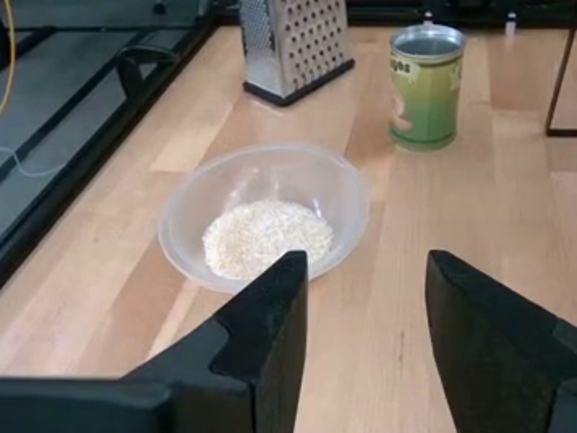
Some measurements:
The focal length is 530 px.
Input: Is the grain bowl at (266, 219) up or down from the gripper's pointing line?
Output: Move down.
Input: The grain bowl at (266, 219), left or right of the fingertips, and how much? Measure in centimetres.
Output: Something like 5.2 cm to the left.
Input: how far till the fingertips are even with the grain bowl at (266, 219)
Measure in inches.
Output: About 11.8 in.
